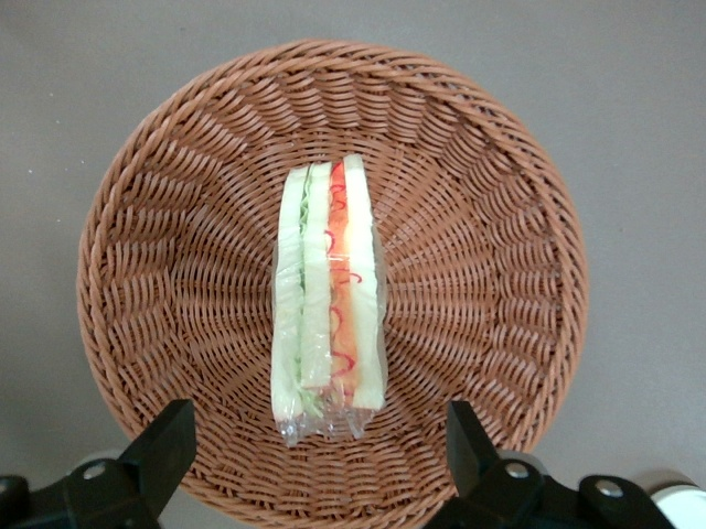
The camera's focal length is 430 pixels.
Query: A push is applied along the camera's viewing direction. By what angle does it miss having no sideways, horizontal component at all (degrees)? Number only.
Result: 7
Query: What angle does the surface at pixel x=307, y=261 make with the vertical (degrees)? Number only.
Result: 45
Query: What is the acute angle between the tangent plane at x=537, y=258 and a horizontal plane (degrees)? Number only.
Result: 63
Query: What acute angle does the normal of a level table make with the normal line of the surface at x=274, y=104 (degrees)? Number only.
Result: 62
